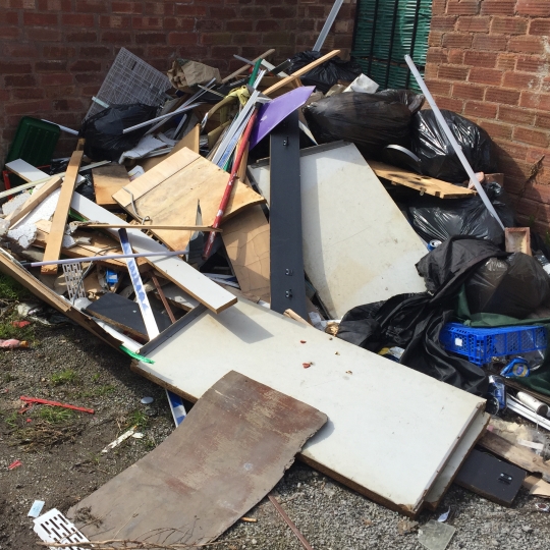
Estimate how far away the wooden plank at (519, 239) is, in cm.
437.1
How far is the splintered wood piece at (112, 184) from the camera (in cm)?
510.9
